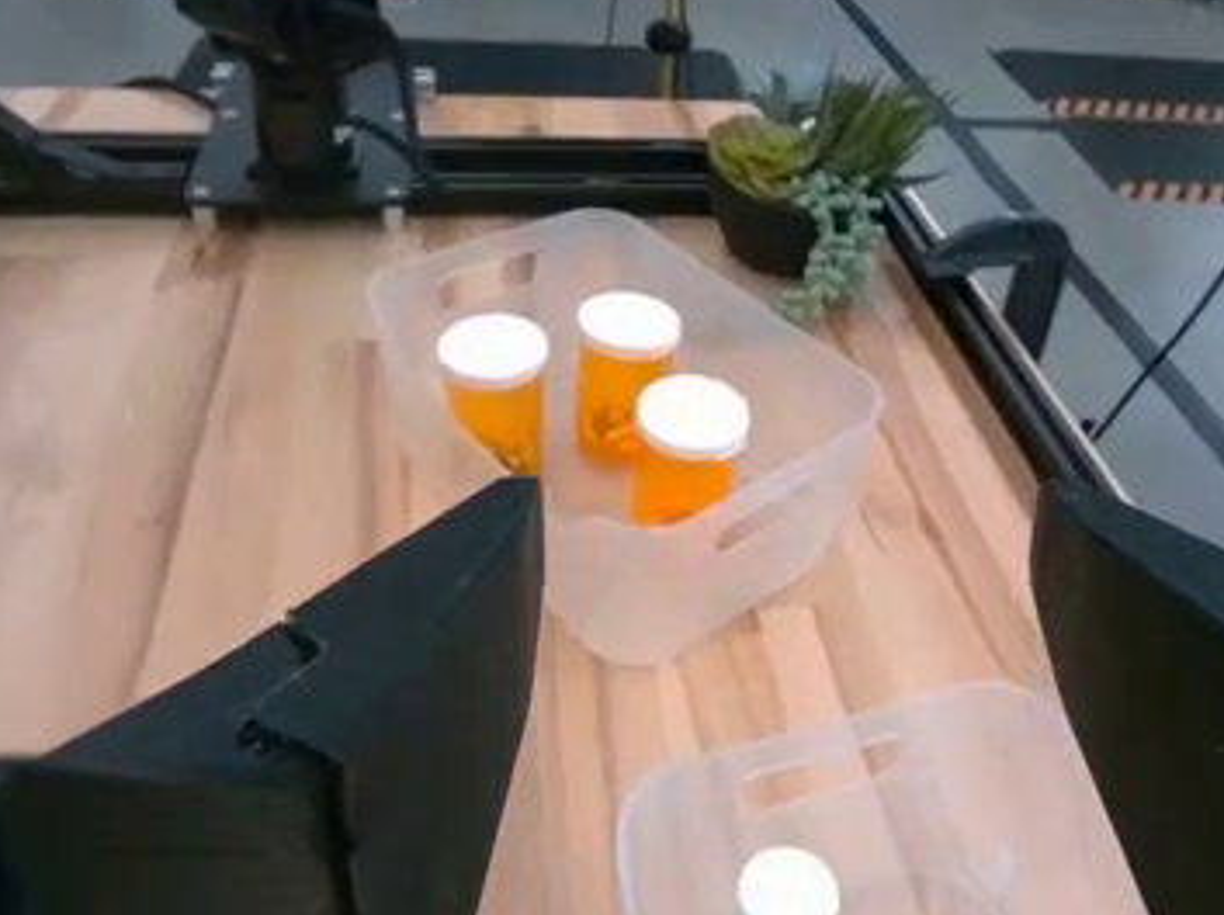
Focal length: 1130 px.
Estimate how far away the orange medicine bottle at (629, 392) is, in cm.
51.4
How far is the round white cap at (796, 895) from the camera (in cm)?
29.1
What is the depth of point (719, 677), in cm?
43.1
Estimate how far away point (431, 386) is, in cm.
48.1
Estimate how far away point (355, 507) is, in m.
0.48
